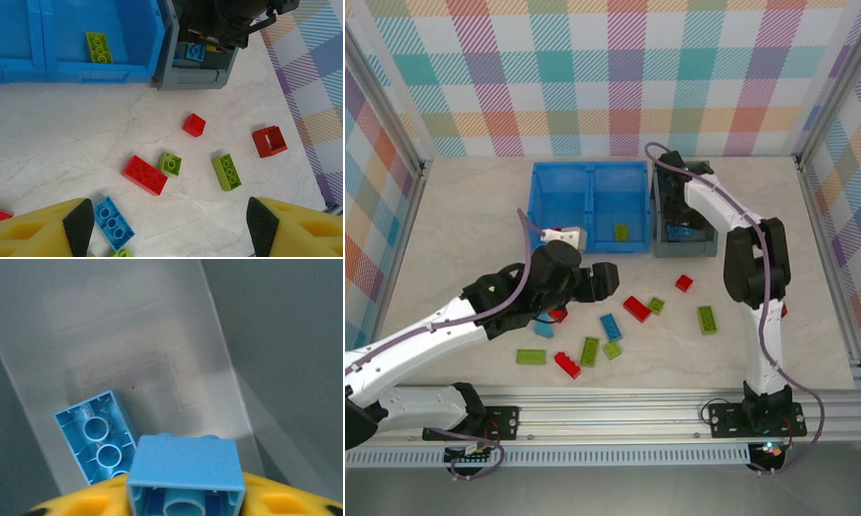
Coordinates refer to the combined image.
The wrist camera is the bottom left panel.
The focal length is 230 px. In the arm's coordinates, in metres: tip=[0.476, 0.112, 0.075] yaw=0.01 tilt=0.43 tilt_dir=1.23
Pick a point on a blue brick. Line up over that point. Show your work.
Blue brick: pixel (183, 472)
Spot straight below the gripper: (185, 483)
Offset right in the image ≈ -0.005 m
Offset up in the image ≈ 0.015 m
Image right, in the arm's axes = (cos(yaw), sin(yaw)) = (cos(0.01), sin(0.01)) = (1.000, 0.010)
Image up, in the arm's axes = (-sin(yaw), cos(yaw)) = (-0.010, 1.000)
Move = offset right * image right + offset up * image up = -0.005 * (1.000, 0.010) + 0.015 * (-0.010, 1.000) = (-0.005, 0.015) m
Goal = tip + move = (0.476, 0.112) + (-0.005, 0.015) = (0.471, 0.127) m
Length of the move = sqrt((-0.005)^2 + 0.015^2) = 0.016 m
Lined up to begin with (within 0.02 m)? 0.016 < 0.02, so yes
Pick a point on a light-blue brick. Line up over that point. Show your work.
Light-blue brick: pixel (95, 440)
Spot straight below the gripper: (185, 483)
Offset right in the image ≈ -0.043 m
Offset up in the image ≈ 0.011 m
Image right, in the arm's axes = (cos(yaw), sin(yaw)) = (cos(0.01), sin(0.01)) = (1.000, 0.010)
Image up, in the arm's axes = (-sin(yaw), cos(yaw)) = (-0.010, 1.000)
Move = offset right * image right + offset up * image up = -0.043 * (1.000, 0.010) + 0.011 * (-0.010, 1.000) = (-0.043, 0.011) m
Goal = tip + move = (0.476, 0.112) + (-0.043, 0.011) = (0.433, 0.123) m
Length of the move = sqrt((-0.043)^2 + 0.011^2) = 0.044 m
Lined up to begin with (within 0.02 m)? 0.044 >= 0.02, so no
